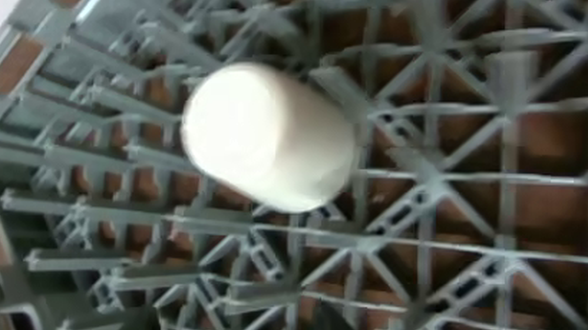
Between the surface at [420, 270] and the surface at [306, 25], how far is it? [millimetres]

176

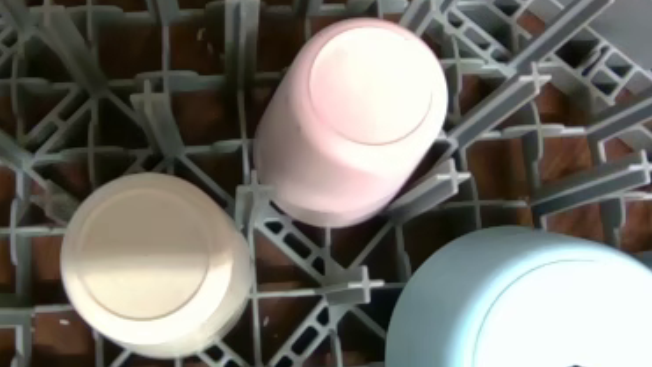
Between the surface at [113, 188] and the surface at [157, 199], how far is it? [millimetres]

16

